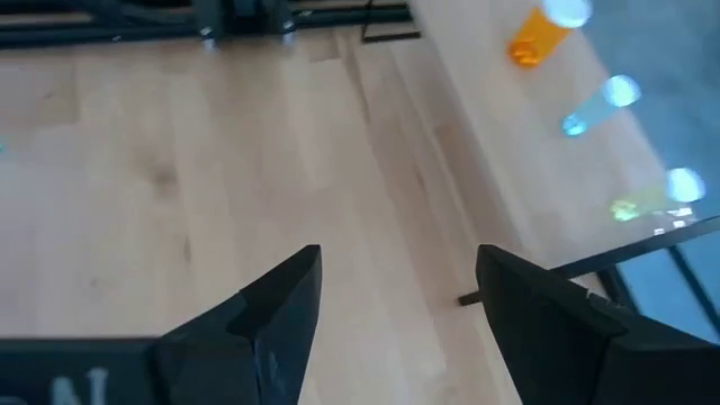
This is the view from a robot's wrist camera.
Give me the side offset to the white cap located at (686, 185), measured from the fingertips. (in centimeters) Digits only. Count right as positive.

24.8

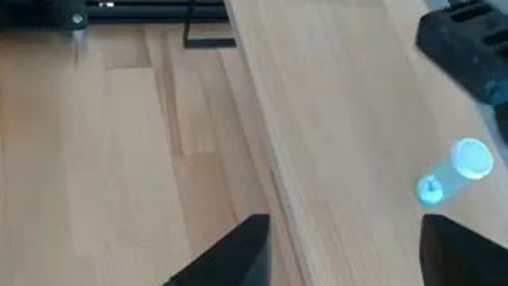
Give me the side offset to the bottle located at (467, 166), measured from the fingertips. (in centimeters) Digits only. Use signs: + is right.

10.3

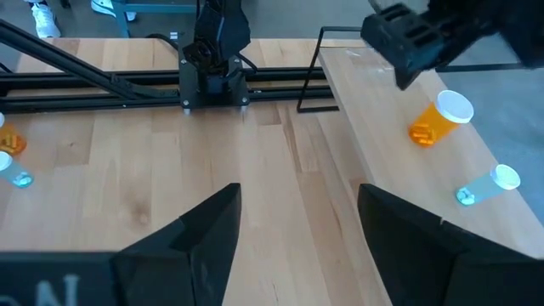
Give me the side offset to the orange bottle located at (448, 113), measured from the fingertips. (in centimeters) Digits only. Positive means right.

19.3

